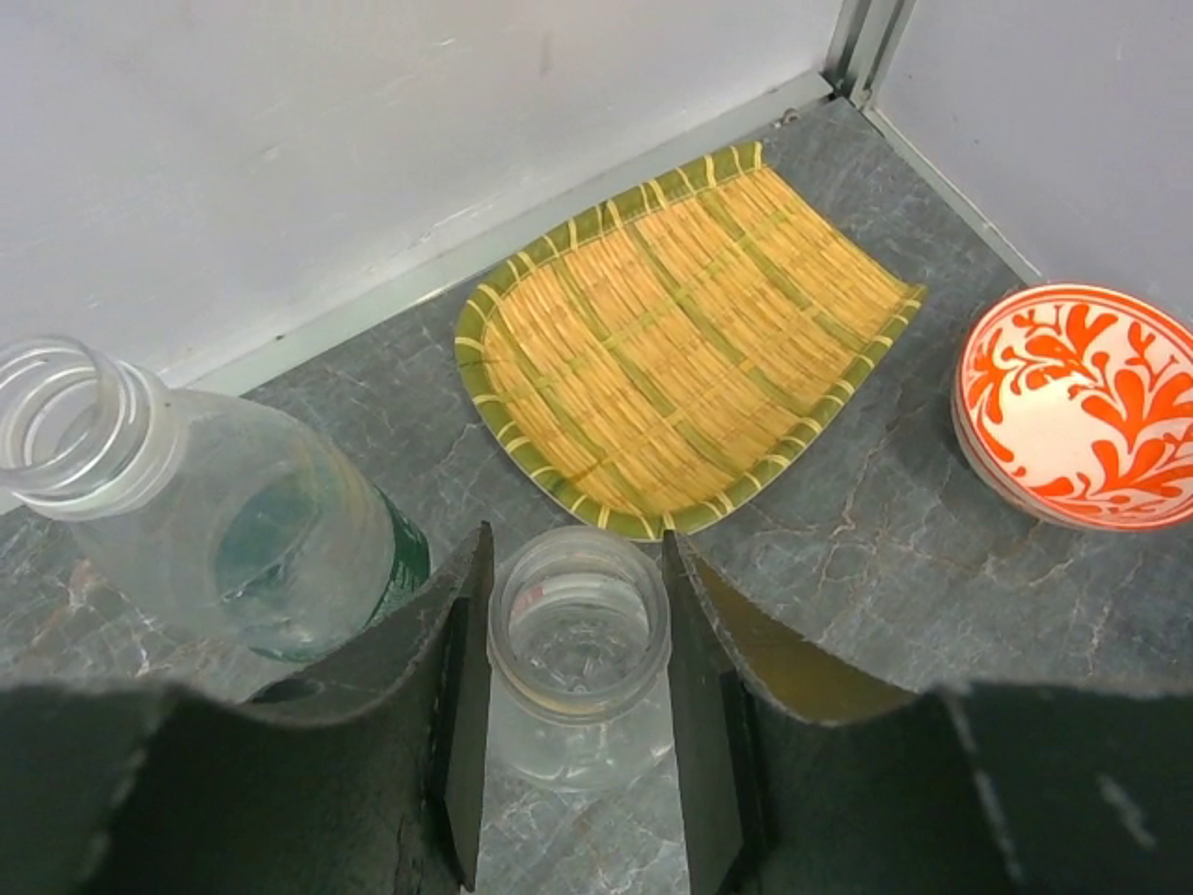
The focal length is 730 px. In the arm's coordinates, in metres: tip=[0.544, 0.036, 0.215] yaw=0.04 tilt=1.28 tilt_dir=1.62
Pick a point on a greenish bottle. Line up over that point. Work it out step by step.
Greenish bottle: at (226, 532)
Going straight down, the gripper lands at: (607, 671)
Offset right in the picture ≈ -0.083 m
Offset up in the picture ≈ 0.008 m
Picture right, in the arm's axes = (cos(yaw), sin(yaw)) = (cos(0.04), sin(0.04)) = (0.999, 0.040)
Picture up, in the arm's axes = (-sin(yaw), cos(yaw)) = (-0.040, 0.999)
Move = offset right × picture right + offset up × picture up = -0.083 × (0.999, 0.040) + 0.008 × (-0.040, 0.999) = (-0.083, 0.005) m
Target = tip + move = (0.544, 0.036) + (-0.083, 0.005) = (0.461, 0.041) m
Length of the move = √((-0.083)² + 0.005²) = 0.083 m
Lined up before the move (within 0.02 m)? 0.083 ≥ 0.02, so no
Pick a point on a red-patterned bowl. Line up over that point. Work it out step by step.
Red-patterned bowl: at (1082, 399)
Going straight down, the gripper lands at: (607, 671)
Offset right in the picture ≈ 0.231 m
Offset up in the picture ≈ 0.120 m
Picture right, in the arm's axes = (cos(yaw), sin(yaw)) = (cos(0.04), sin(0.04)) = (0.999, 0.040)
Picture up, in the arm's axes = (-sin(yaw), cos(yaw)) = (-0.040, 0.999)
Move = offset right × picture right + offset up × picture up = 0.231 × (0.999, 0.040) + 0.120 × (-0.040, 0.999) = (0.226, 0.129) m
Target = tip + move = (0.544, 0.036) + (0.226, 0.129) = (0.770, 0.165) m
Length of the move = √(0.226² + 0.129²) = 0.260 m
Lined up before the move (within 0.02 m)? 0.260 ≥ 0.02, so no
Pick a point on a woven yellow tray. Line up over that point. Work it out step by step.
Woven yellow tray: at (681, 344)
Going straight down, the gripper lands at: (607, 671)
Offset right in the picture ≈ 0.040 m
Offset up in the picture ≈ 0.161 m
Picture right, in the arm's axes = (cos(yaw), sin(yaw)) = (cos(0.04), sin(0.04)) = (0.999, 0.040)
Picture up, in the arm's axes = (-sin(yaw), cos(yaw)) = (-0.040, 0.999)
Move = offset right × picture right + offset up × picture up = 0.040 × (0.999, 0.040) + 0.161 × (-0.040, 0.999) = (0.034, 0.162) m
Target = tip + move = (0.544, 0.036) + (0.034, 0.162) = (0.578, 0.198) m
Length of the move = √(0.034² + 0.162²) = 0.166 m
Lined up before the move (within 0.02 m)? 0.166 ≥ 0.02, so no
